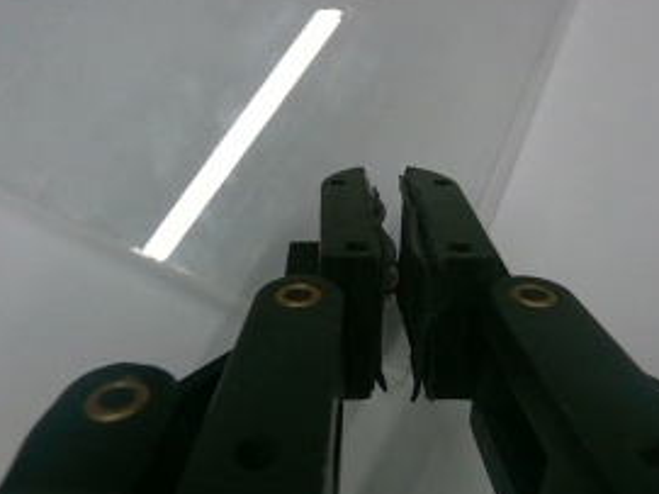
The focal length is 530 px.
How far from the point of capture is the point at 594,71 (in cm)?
15.1

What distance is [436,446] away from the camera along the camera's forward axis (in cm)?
11.6

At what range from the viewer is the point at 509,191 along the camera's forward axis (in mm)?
140

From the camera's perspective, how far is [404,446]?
116 millimetres

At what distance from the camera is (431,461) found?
115mm

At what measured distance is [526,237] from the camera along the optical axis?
136mm

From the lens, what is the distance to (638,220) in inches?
5.40

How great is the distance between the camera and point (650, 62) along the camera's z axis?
15.2 cm
